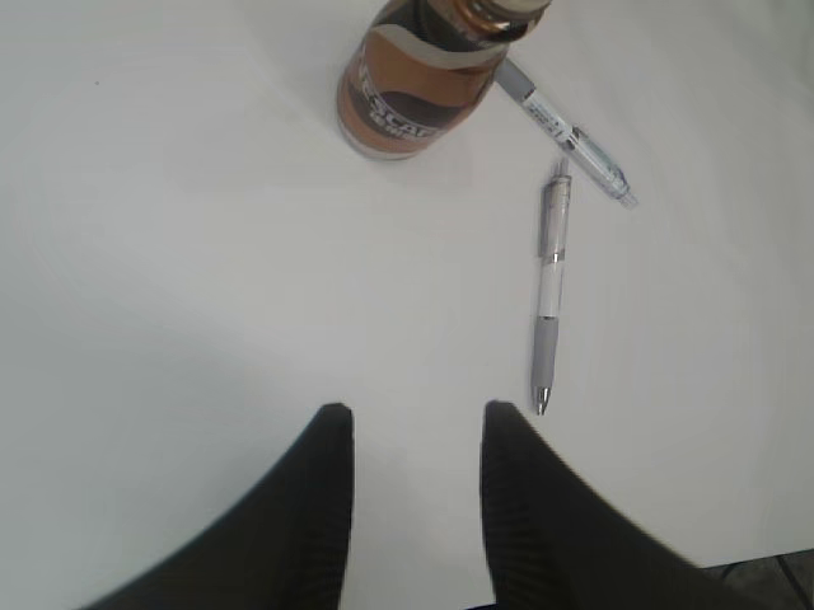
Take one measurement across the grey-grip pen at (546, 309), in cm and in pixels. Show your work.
Physical size: about 14.5 cm
Edges: (537, 410), (559, 166)
Size in pixels = sqrt((559 - 537)^2 + (410 - 166)^2) = 245 px
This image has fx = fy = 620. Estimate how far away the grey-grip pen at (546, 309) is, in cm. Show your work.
Depth = focal length * physical size / size in pixels = 620 * 14.5 / 245 = 36.7 cm
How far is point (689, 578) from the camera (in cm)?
6.6
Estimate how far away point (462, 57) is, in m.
0.23
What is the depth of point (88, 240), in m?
0.29
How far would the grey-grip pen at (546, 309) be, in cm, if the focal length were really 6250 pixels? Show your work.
Depth = focal length * physical size / size in pixels = 6250 * 14.5 / 245 = 369.9 cm
